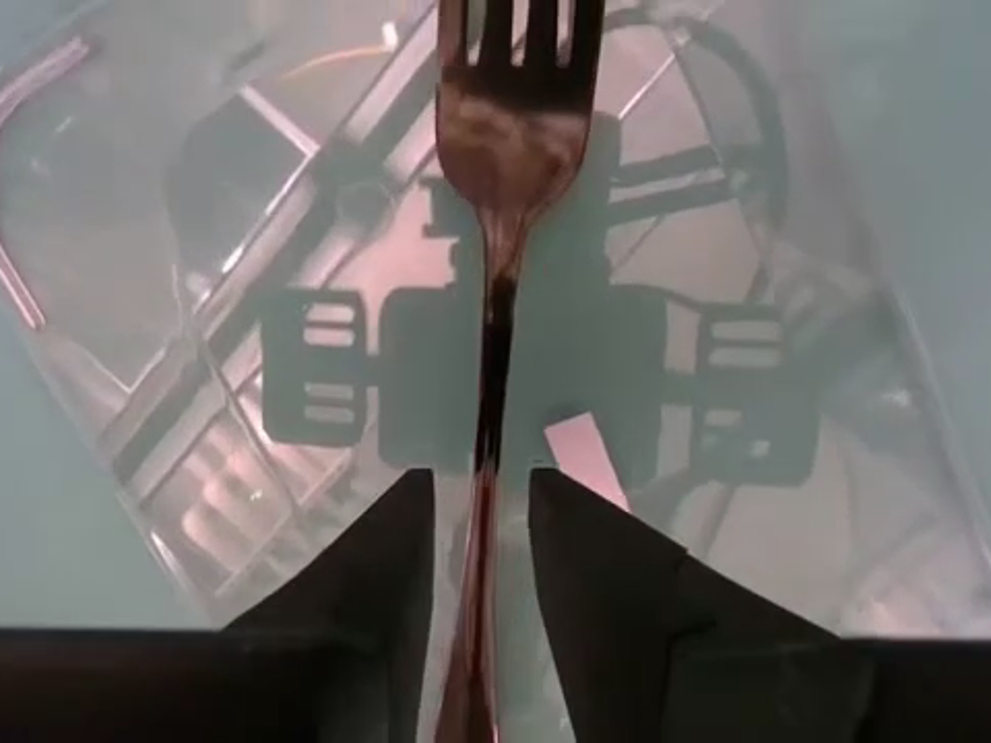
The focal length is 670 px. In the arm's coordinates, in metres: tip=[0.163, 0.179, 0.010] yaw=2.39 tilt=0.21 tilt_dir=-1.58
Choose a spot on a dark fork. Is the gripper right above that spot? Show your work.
Dark fork: pixel (515, 124)
Going straight down, the gripper lands at: (483, 463)
Offset right in the picture ≈ 0.004 m
Offset up in the picture ≈ 0.060 m
Picture right, in the arm's axes = (cos(yaw), sin(yaw)) = (cos(2.39), sin(2.39)) = (-0.731, 0.683)
Picture up, in the arm's axes = (-sin(yaw), cos(yaw)) = (-0.683, -0.731)
Move = offset right × picture right + offset up × picture up = 0.004 × (-0.731, 0.683) + 0.060 × (-0.683, -0.731) = (-0.044, -0.041) m
Goal = tip + move = (0.163, 0.179) + (-0.044, -0.041) = (0.119, 0.138) m
Length of the move = √((-0.044)² + (-0.041)²) = 0.060 m
Lined up (within 0.02 m)? 0.060 ≥ 0.02, so no
